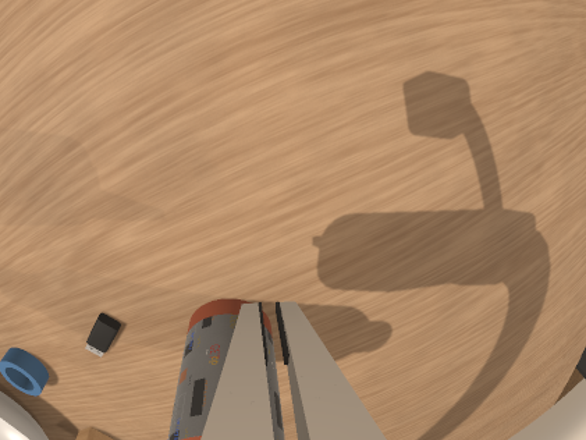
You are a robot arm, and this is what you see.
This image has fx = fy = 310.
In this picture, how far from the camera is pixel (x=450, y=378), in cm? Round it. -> 27
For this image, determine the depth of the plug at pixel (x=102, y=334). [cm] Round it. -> 17
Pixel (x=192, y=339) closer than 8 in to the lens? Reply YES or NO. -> YES
